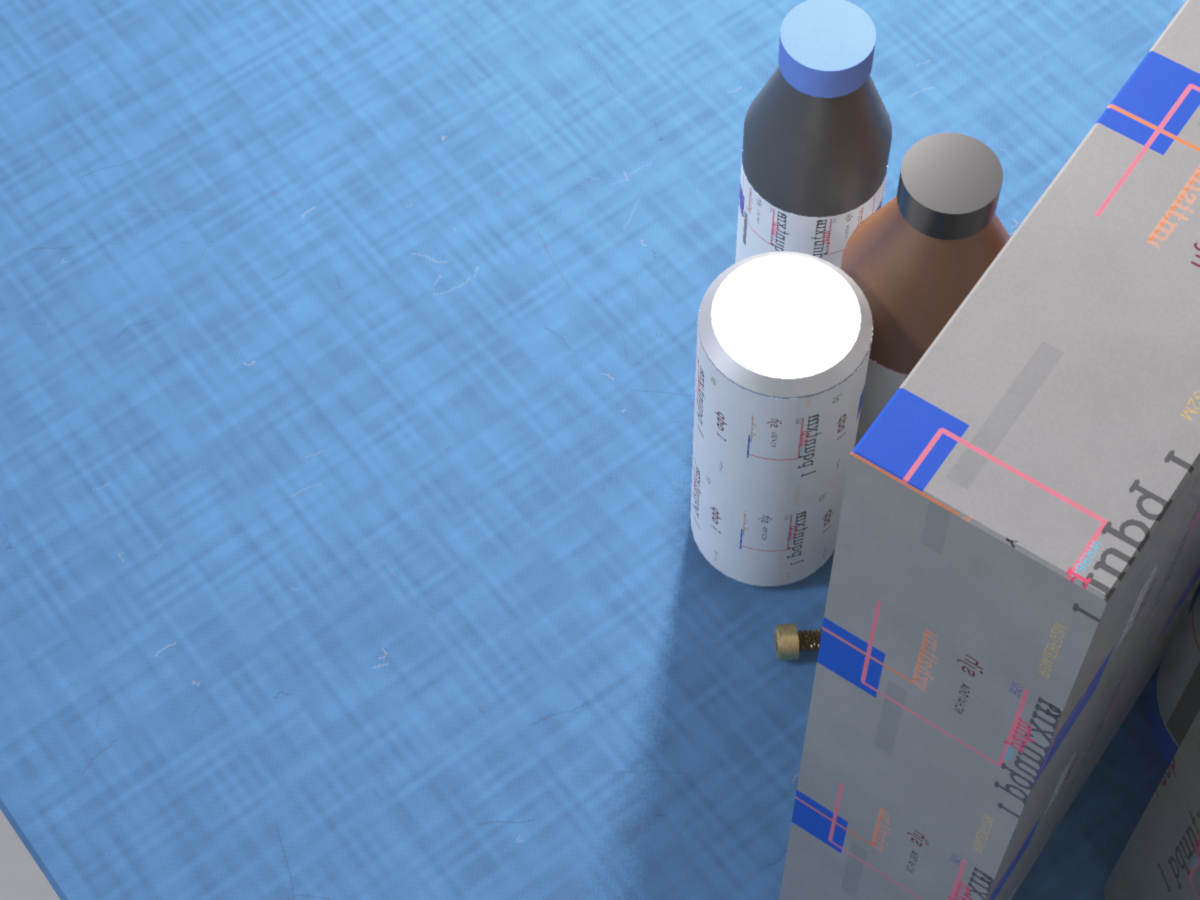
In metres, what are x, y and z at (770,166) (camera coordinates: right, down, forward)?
(0.056, -0.093, 0.722)

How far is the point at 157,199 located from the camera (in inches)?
33.80

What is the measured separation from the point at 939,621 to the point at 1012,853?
13.0 cm

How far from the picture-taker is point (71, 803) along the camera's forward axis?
734mm

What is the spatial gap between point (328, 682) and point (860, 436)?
7.85 inches

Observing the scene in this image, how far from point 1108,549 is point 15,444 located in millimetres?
479

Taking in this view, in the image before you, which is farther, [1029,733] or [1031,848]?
[1031,848]

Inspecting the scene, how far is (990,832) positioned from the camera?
0.561m

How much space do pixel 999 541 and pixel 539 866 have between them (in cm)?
31.3

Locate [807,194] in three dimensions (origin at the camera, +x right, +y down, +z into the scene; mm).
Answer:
(68, -84, 723)

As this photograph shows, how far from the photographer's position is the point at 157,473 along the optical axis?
0.797 metres

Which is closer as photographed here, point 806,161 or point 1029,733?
point 1029,733

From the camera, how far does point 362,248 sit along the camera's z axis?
84.5 cm

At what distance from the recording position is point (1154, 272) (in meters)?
0.479

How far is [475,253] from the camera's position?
84.3cm

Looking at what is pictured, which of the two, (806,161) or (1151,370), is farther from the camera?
(806,161)

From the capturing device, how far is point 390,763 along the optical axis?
2.423 feet

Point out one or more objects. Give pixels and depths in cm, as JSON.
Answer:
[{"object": "can", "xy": [776, 414], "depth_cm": 66.5}]
